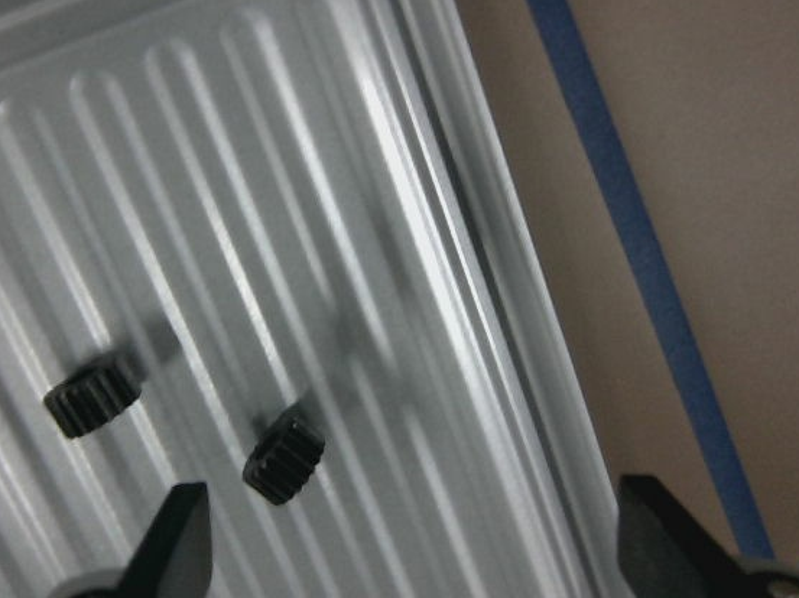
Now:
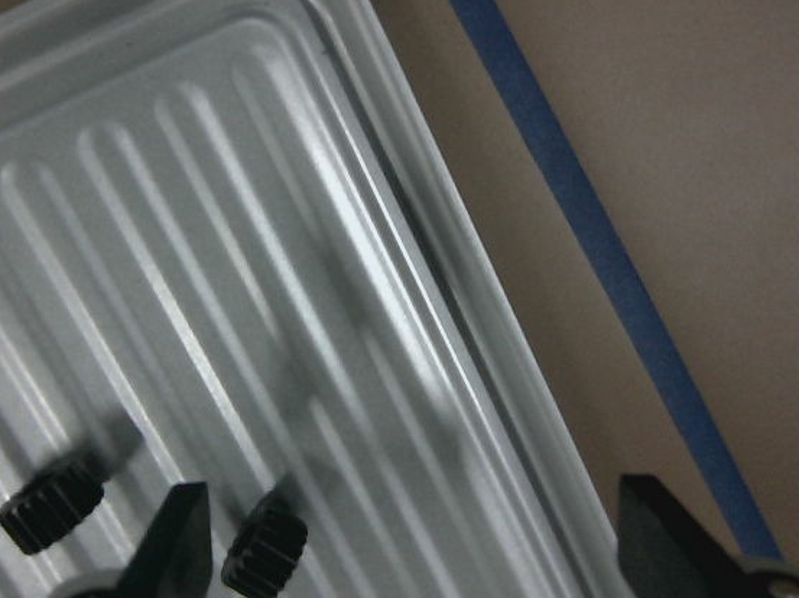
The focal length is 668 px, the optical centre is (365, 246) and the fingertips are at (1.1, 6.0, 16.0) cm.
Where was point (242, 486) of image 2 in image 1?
[267, 398]
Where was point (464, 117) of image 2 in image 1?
[509, 68]
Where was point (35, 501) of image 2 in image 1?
[82, 389]
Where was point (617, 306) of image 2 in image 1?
[634, 263]
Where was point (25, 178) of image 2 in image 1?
[92, 87]
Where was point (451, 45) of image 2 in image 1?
out of view
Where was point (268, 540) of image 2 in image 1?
[290, 446]
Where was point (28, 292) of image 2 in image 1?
[85, 197]
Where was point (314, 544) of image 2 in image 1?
[327, 458]
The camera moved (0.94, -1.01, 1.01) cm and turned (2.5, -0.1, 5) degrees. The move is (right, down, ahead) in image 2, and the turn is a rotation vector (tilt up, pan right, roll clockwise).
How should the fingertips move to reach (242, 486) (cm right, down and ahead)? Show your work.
In image 1: (267, 398)
Lens distortion: small
Corrected for the turn = (267, 398) rotated by (-2.5, 0.1, -5) degrees = (282, 437)
Parallax in y = 437 - 486 = -49 px
Pixels from centre = 437 - 246 = 191 px
Depth = (focal length · move down - pixels from centre · move ahead) / parallax = (668 · (-1.01) - 191 · 1.01) / (-49) = (-674.68 - 192.91) / (-49) = -867.59 / (-49) = 17.7 cm
Right of the camera = (x - centre x) · depth / focal length = (242 - 365) · 17.7 / 668 = -3.3 cm
Down from the camera = (y - centre y) · depth / focal length = (486 - 246) · 17.7 / 668 = 6.4 cm
Offset = (right, down, depth) - fingertips = (-3.3, 6.4, 17.7) - (1.1, 6.0, 16.0) = (-4.4, 0.4, 1.7) cm
Between the fingers? no
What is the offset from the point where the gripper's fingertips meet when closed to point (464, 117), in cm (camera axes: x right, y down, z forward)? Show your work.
In image 1: (509, 68)
Lens distortion: small
Corrected for the turn = (509, 68) rotated by (-2.5, 0.1, -5) degrees = (494, 87)
Parallax in x = 494 - 464 = 30 px
Pixels from centre = 494 - 365 = 129 px
Depth = (focal length · move right - pixels from centre · move ahead) / parallax = (668 · 0.94 - 129 · 1.01) / 30 = (627.92 - 130.29) / 30 = 497.63 / 30 = 16.6 cm
Right of the camera = (x - centre x) · depth / focal length = (464 - 365) · 16.6 / 668 = 2.5 cm
Down from the camera = (y - centre y) · depth / focal length = (117 - 246) · 16.6 / 668 = -3.2 cm
Offset = (right, down, depth) - fingertips = (2.5, -3.2, 16.6) - (1.1, 6.0, 16.0) = (1.4, -9.2, 0.6) cm
Between the fingers? no
